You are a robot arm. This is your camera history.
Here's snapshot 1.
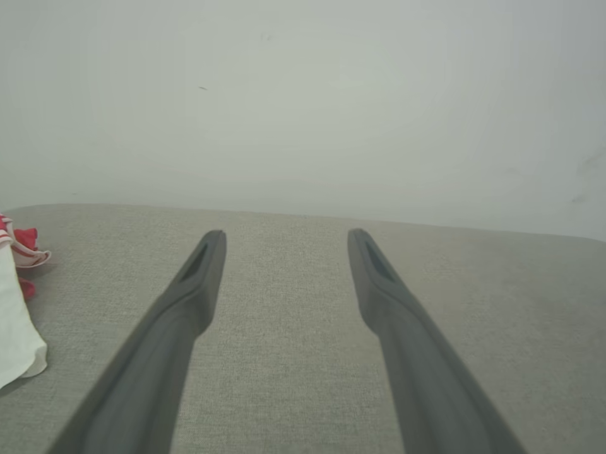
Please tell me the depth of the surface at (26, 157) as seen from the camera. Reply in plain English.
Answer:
The surface at (26, 157) has a depth from the camera of 0.572 metres.
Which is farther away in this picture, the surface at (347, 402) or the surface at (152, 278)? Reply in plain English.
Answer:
Between the surface at (347, 402) and the surface at (152, 278), the one lying at greater depth is the surface at (152, 278).
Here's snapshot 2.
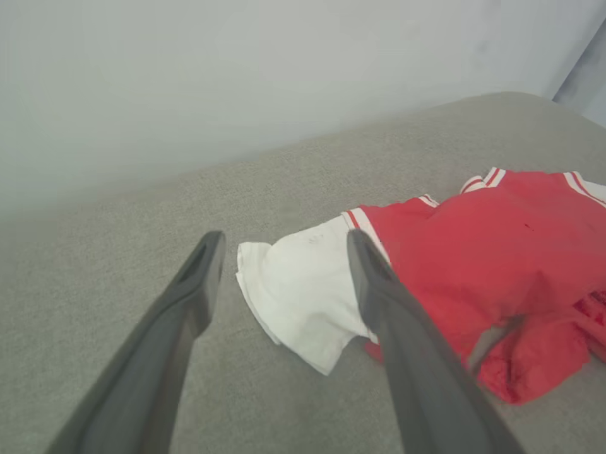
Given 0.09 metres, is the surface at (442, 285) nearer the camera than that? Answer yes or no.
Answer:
no
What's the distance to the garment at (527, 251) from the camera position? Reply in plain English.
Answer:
Measured from the camera, the garment at (527, 251) is 0.196 metres away.
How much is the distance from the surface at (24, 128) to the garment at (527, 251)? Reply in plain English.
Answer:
The vector from the surface at (24, 128) to the garment at (527, 251) has a length of 0.531 metres.
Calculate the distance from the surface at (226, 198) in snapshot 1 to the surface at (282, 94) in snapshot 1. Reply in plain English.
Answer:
From the surface at (226, 198) in snapshot 1 to the surface at (282, 94) in snapshot 1 it is 0.238 metres.
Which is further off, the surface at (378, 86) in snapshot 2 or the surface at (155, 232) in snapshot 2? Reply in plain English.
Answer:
Out of the surface at (378, 86) in snapshot 2 and the surface at (155, 232) in snapshot 2, the one further from the camera is the surface at (378, 86) in snapshot 2.
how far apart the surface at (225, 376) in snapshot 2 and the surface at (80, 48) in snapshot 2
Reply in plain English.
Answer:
The distance separating the surface at (225, 376) in snapshot 2 and the surface at (80, 48) in snapshot 2 is roughly 0.387 metres.
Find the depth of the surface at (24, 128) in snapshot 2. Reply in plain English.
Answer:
From where the picture was taken, the surface at (24, 128) in snapshot 2 is about 0.356 metres away.
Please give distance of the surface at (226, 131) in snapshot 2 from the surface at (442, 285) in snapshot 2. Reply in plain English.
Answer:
A straight line from the surface at (226, 131) in snapshot 2 to the surface at (442, 285) in snapshot 2 would be 0.412 metres long.
